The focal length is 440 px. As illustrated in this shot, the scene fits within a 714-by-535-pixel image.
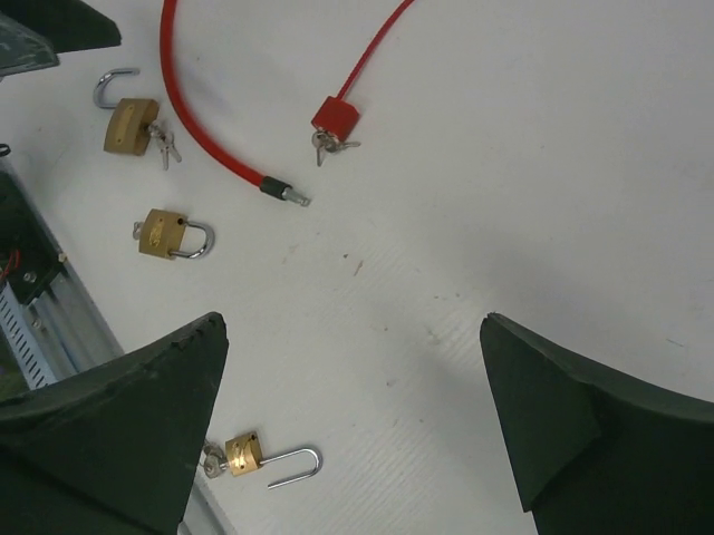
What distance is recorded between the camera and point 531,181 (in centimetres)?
33.2

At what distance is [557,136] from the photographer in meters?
0.332

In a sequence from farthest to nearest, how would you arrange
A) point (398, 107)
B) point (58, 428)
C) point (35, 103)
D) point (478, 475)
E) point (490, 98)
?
point (35, 103) → point (398, 107) → point (490, 98) → point (478, 475) → point (58, 428)

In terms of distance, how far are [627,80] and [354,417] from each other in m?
0.331

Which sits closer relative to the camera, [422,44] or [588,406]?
[588,406]

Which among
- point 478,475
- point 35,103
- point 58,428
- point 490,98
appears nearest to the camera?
point 58,428

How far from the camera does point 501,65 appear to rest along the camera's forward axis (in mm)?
359

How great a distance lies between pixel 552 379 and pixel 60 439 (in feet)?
0.309

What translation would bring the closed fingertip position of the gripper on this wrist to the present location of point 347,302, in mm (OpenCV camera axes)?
(-8, 9, 217)

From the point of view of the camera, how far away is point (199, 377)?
0.404ft

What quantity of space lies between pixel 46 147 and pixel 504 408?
65.0 cm

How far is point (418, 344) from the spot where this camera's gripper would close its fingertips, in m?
0.199

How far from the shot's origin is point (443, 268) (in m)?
0.344

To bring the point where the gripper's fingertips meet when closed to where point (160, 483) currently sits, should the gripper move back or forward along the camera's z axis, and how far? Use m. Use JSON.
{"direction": "back", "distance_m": 0.050}

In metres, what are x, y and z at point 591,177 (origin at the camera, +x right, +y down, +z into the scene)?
(0.172, -0.068, 0.317)

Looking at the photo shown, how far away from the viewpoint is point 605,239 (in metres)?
0.306

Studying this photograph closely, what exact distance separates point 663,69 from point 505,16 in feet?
0.428

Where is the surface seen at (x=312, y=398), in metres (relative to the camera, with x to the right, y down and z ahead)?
(-0.038, 0.106, 0.361)

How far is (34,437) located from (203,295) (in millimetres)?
375

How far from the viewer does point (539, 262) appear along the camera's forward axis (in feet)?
1.046

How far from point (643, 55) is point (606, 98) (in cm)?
4.1

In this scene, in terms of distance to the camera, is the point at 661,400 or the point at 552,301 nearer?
the point at 661,400

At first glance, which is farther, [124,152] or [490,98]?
[124,152]

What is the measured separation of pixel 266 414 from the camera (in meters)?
0.373

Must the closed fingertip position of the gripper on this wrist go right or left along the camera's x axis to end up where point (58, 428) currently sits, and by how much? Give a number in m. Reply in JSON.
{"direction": "left", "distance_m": 0.044}

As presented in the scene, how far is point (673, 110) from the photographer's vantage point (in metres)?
0.307

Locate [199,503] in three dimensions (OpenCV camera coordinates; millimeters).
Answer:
(-141, 206, 380)
